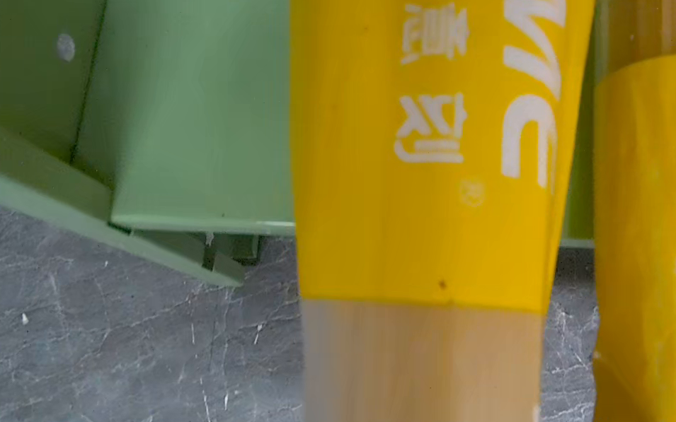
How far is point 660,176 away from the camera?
0.292ft

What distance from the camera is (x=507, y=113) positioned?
0.198 ft

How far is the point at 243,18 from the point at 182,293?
151 millimetres

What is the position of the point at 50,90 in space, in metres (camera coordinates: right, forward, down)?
(-0.061, 0.120, -0.025)

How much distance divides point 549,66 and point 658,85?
0.049 meters

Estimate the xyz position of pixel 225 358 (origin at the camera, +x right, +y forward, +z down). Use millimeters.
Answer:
(-50, 238, 65)

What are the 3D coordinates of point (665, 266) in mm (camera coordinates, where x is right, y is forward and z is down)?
(66, 85, 10)

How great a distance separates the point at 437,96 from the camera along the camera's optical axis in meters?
0.061

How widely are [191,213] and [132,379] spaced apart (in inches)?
5.89

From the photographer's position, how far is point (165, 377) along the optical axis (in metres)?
0.239

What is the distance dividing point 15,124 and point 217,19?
0.051 meters

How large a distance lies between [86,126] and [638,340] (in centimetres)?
13.4

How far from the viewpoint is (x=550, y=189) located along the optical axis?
6.3 centimetres

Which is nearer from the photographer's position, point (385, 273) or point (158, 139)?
point (385, 273)

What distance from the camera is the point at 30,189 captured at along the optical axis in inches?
4.30

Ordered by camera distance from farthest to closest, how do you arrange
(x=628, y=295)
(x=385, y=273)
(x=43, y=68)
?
(x=43, y=68)
(x=628, y=295)
(x=385, y=273)

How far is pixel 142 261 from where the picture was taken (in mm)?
254

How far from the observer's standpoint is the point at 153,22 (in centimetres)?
13.6

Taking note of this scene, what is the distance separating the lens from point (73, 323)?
0.825 ft

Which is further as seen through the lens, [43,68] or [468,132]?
[43,68]

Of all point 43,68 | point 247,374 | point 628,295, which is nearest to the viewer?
point 628,295

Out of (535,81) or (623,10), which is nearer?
(535,81)

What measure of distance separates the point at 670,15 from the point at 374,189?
8.7 centimetres
